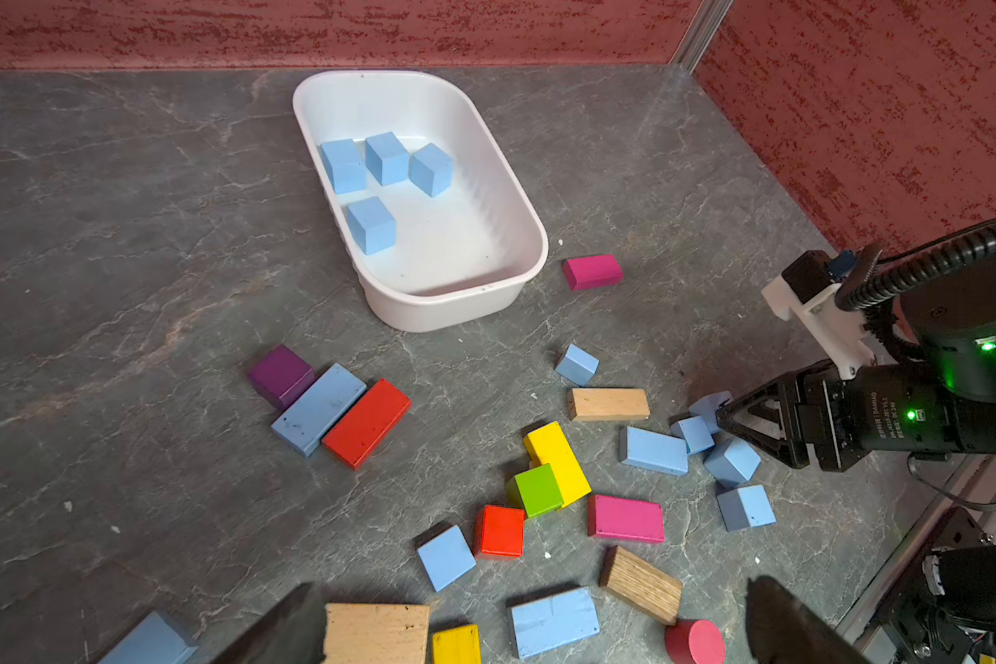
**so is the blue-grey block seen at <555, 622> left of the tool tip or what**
no

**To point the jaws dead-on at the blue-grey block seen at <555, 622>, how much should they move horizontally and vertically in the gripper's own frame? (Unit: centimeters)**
To line the gripper up with the blue-grey block seen at <555, 622> in its own frame, it should move 1.4 cm right and 19.4 cm down.

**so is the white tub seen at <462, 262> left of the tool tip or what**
yes

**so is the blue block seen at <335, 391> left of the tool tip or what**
yes

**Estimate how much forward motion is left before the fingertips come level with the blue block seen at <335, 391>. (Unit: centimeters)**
In the gripper's forward direction, the gap from the tips to the blue block seen at <335, 391> measures 20.7 cm.

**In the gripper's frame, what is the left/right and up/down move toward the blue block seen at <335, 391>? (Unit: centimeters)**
To line the gripper up with the blue block seen at <335, 391> in its own frame, it should move 14.6 cm left and 7.4 cm down.

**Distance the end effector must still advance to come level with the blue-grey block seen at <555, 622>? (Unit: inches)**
In the pointing direction, the distance still to close between the jaws and the blue-grey block seen at <555, 622> is 4.8 in.

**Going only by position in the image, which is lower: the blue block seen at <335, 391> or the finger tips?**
In the image, the finger tips appear lower than the blue block seen at <335, 391>.

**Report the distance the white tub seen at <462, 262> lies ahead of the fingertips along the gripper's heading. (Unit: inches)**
The fingertips would come level with the white tub seen at <462, 262> after a forward move of 13.8 in.

